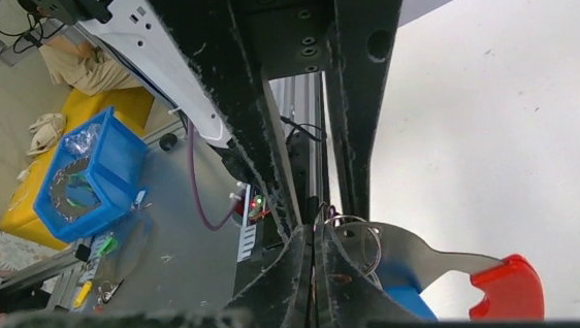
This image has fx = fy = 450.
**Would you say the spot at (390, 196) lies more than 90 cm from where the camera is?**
no

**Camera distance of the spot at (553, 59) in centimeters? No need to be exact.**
52 cm

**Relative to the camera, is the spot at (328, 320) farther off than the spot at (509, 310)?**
no

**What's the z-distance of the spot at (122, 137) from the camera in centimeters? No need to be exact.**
95 cm

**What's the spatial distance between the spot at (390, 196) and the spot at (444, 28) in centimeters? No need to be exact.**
30 cm

